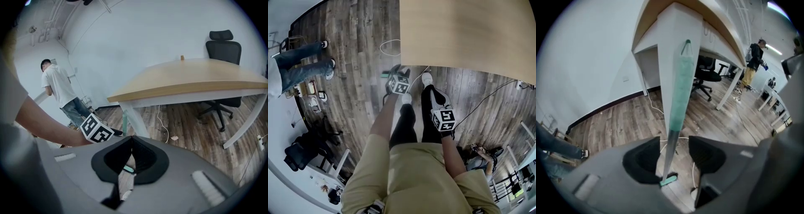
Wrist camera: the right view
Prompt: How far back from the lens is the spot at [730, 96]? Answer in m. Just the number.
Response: 1.244

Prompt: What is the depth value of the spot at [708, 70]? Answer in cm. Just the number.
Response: 93.1

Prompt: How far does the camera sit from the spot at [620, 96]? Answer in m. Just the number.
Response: 0.832

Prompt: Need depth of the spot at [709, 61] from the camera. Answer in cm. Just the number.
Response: 89.4

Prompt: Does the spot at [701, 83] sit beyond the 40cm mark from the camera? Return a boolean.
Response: true

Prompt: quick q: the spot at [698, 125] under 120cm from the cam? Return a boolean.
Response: true

